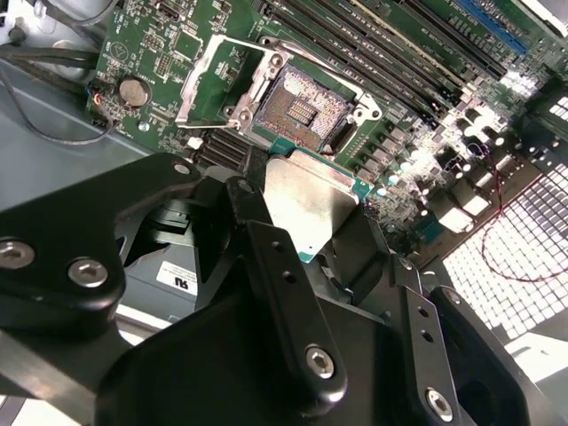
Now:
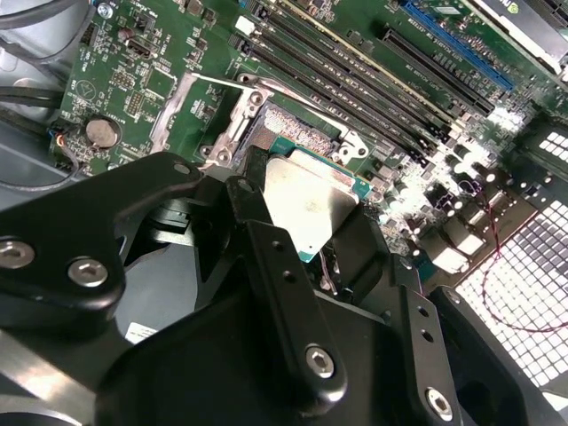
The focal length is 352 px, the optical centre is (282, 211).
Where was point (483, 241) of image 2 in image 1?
[488, 203]
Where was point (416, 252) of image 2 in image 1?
[424, 212]
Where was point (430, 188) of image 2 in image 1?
[441, 151]
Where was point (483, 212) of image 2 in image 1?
[490, 175]
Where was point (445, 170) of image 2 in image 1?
[456, 134]
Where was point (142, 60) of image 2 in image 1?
[171, 23]
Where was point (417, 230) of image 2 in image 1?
[426, 191]
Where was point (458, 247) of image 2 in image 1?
[464, 207]
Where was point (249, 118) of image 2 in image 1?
[270, 80]
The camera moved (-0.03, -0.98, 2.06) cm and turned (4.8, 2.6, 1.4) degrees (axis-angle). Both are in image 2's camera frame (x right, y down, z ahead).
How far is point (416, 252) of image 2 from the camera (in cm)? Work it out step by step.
Match in image 1: (424, 212)
Lens distortion: small
With the camera's turn undone = (424, 212) rotated by (-4.8, -2.6, -1.4) degrees = (407, 238)
Disparity in y = 238 - 252 = -14 px
Pixels from centre = 238 - 211 = 27 px
Depth = (focal length * move down - pixels from centre * move ahead) / disparity = (352 * (-0.98) - 27 * 2.06) / (-14) = (-344.96 - 55.62) / (-14) = -400.58 / (-14) = 28.6 cm
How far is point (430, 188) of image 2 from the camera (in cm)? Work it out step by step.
Match in image 1: (441, 151)
Lens distortion: small
With the camera's turn undone = (441, 151) rotated by (-4.8, -2.6, -1.4) degrees = (419, 178)
Disparity in x = 419 - 430 = -11 px
Pixels from centre = 419 - 282 = 137 px
Depth = (focal length * move right - pixels from centre * move ahead) / disparity = (352 * (-0.03) - 137 * 2.06) / (-11) = (-10.56 - 282.22) / (-11) = -292.78 / (-11) = 26.6 cm
